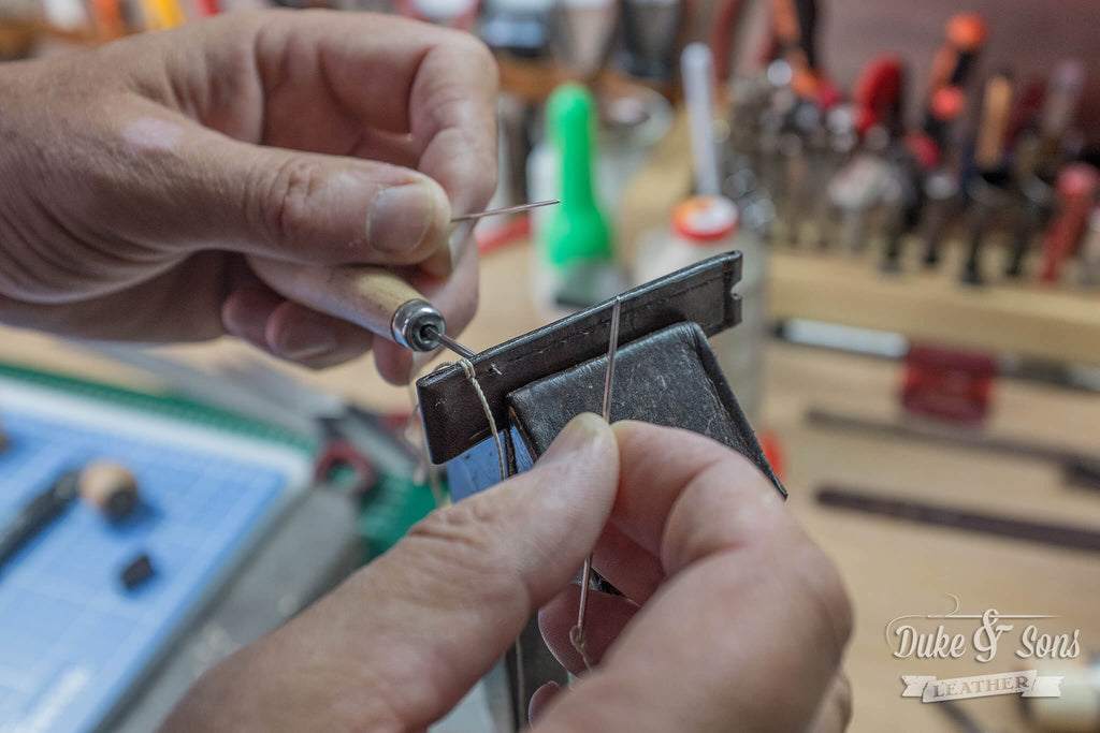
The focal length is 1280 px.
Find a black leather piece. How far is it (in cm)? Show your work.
Pixel: (570, 349)
Edge pixels: (423, 419), (740, 269)
Size in the image = sqrt((740 - 423)^2 + (419 - 269)^2) = 351 px
Physical size: about 7.5 cm
Distance = focal length * physical size / size in the image = 1280 * 7.5 / 351 = 27.4 cm
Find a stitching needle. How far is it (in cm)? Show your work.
Pixel: (585, 569)
Edge pixels: (585, 665), (619, 295)
Size in the image = sqrt((619 - 585)^2 + (665 - 295)^2) = 372 px
Physical size: about 8.1 cm
Distance = focal length * physical size / size in the image = 1280 * 8.1 / 372 = 27.9 cm
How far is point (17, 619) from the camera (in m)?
0.41
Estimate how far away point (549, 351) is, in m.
0.27
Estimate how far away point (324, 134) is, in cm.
39.5
